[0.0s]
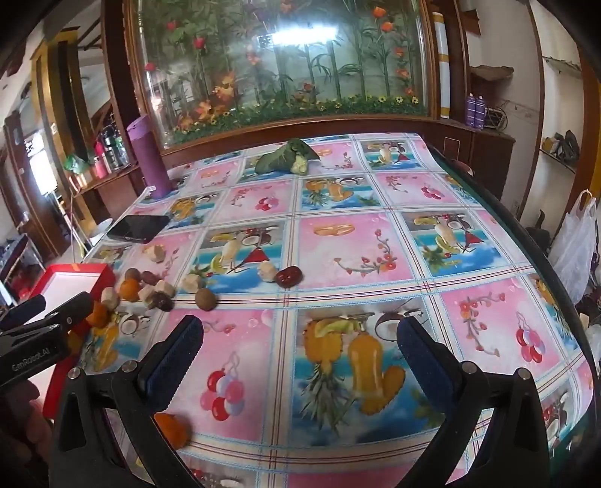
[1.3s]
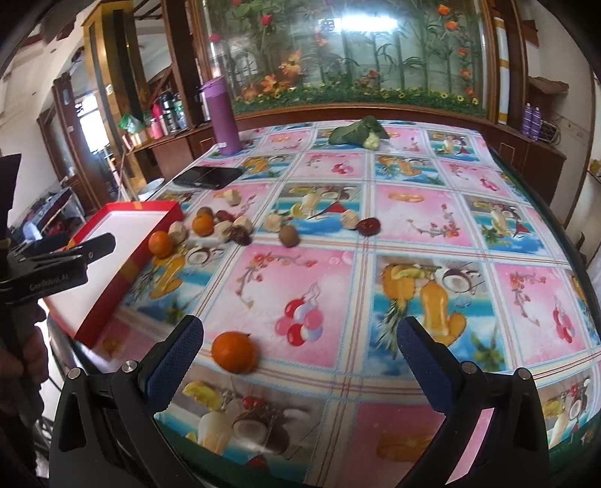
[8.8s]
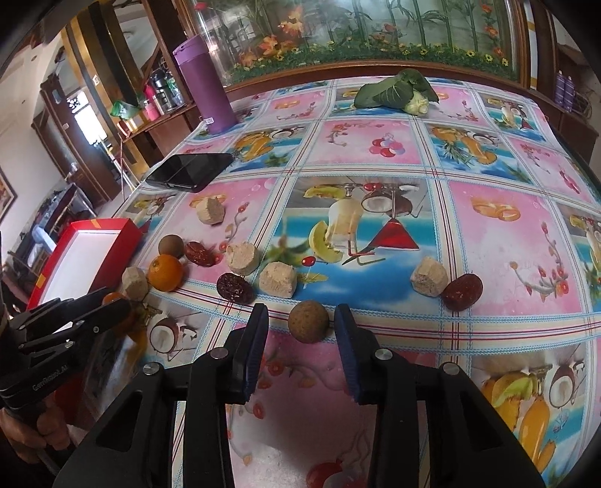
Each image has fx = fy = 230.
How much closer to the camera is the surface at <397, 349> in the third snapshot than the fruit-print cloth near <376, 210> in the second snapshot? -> 17.7 centimetres
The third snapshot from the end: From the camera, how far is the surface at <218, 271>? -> about 27.1 centimetres
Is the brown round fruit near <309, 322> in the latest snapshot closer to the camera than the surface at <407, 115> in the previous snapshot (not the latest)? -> yes
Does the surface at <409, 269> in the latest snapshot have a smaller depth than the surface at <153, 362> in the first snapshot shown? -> no
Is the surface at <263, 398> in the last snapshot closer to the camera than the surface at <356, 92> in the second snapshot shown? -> yes
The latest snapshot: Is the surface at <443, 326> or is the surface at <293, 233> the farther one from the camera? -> the surface at <293, 233>
